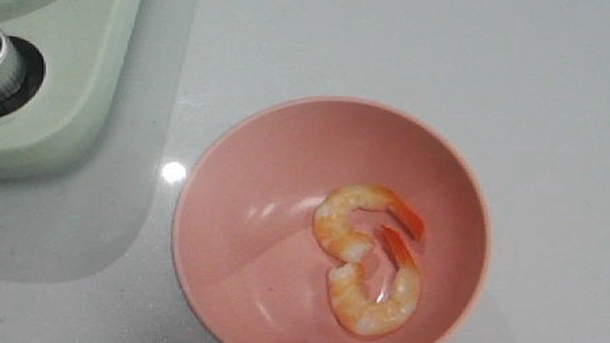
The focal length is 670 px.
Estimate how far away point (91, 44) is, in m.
0.33
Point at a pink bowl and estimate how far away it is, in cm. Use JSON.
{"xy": [252, 265], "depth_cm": 33.0}
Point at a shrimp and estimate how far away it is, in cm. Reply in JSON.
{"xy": [361, 315], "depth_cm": 31.3}
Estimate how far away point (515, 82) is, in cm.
38.8
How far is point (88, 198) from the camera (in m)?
0.36
